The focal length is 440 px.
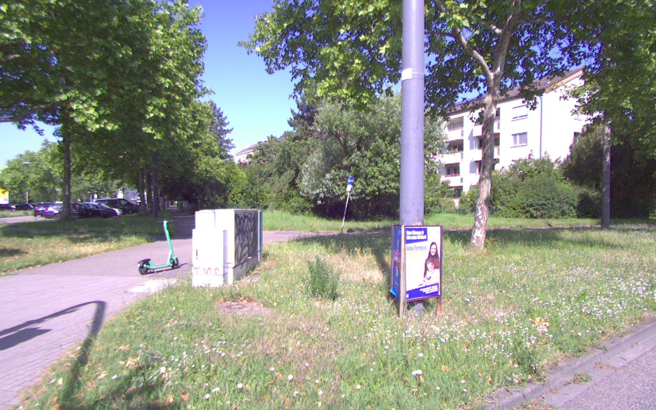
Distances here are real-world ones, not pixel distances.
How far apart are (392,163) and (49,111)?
20.7 m

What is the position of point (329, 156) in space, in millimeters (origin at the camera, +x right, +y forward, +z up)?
(112, 28106, 3028)

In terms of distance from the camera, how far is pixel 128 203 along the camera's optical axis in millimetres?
53755

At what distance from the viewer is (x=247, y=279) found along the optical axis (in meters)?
8.89

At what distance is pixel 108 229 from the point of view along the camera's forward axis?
21.6m

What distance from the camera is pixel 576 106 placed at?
18.6 meters

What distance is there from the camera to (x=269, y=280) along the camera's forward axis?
7.67 metres

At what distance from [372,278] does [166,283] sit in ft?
13.5

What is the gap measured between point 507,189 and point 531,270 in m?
28.7

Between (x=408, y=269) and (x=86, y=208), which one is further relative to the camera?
(x=86, y=208)

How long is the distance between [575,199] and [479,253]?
30.7 metres

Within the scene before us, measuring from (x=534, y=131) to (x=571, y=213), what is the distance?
11.0 meters

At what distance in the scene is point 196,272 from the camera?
8.18m

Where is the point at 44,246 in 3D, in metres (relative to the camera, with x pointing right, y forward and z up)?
(-9.46, 14.33, -1.33)

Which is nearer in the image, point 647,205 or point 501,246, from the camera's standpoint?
point 501,246

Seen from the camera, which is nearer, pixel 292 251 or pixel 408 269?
pixel 408 269

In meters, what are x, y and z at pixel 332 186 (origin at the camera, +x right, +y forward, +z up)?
(0.27, 28.04, 1.16)

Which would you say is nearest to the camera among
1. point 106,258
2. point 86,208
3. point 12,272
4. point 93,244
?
point 12,272

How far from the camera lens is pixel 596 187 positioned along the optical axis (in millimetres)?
38576

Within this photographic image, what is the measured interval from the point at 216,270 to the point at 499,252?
7.09 meters

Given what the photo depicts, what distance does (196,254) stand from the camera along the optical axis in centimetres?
816

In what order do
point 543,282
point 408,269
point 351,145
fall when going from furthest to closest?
point 351,145
point 543,282
point 408,269

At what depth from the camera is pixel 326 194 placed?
29.0m
